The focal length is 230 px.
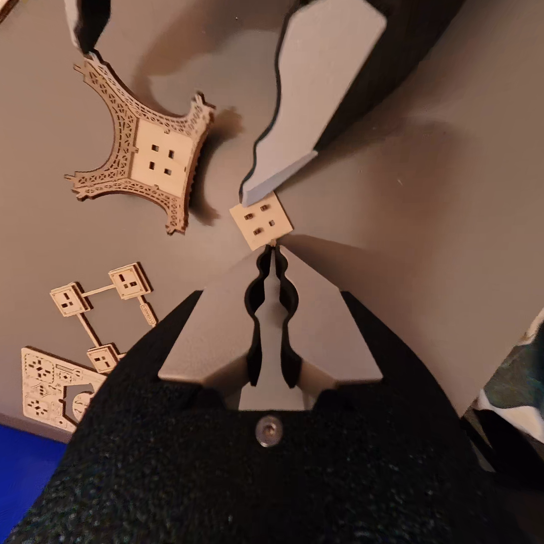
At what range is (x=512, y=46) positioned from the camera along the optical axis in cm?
11.7

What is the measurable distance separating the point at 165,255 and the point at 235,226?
58 mm

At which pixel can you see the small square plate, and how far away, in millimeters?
(261, 224), 155 millimeters

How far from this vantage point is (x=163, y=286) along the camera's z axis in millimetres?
179

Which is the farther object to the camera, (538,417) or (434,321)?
(538,417)

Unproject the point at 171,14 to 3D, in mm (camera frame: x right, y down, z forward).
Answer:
(-56, -142, 127)

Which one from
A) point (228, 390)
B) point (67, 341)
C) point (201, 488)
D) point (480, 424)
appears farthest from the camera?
point (480, 424)

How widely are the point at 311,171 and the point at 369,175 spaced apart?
0.04 meters

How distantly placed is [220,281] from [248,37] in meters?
0.14

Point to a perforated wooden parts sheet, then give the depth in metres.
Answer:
[47,384], 0.220 metres

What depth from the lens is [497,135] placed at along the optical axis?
0.13m

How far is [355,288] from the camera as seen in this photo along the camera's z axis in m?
0.16

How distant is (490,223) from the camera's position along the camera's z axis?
0.14 m

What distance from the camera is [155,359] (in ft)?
0.23

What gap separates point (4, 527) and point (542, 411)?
46.2cm

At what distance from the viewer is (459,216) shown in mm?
143

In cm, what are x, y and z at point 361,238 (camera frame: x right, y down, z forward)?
(5.9, -2.2, 15.3)

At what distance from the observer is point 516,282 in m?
0.15

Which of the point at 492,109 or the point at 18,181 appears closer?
the point at 492,109

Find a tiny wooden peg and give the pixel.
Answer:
[273,242]
